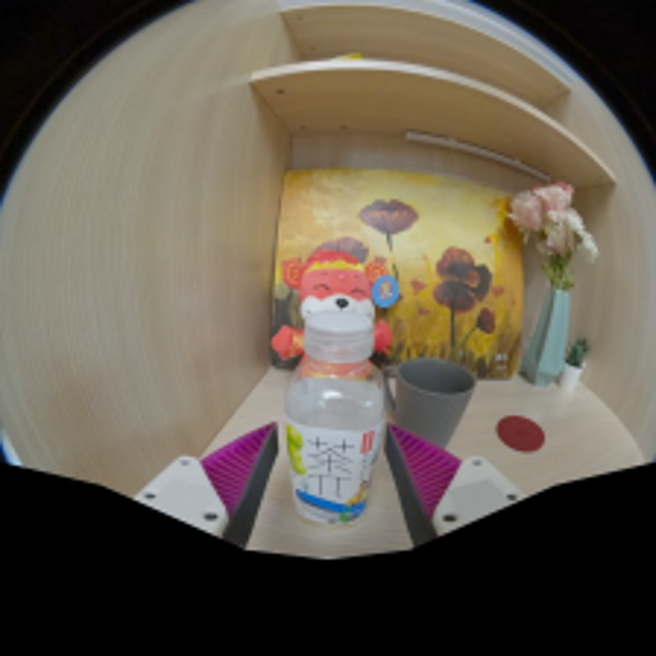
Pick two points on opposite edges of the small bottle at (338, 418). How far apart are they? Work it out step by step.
Actual size ~ 5.5 cm
Edge pixels: (288, 418), (382, 418)
Size in the image = 382 - 288 = 94 px
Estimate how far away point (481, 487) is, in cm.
6.9
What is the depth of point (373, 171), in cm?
43.3
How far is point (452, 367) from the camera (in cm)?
27.4
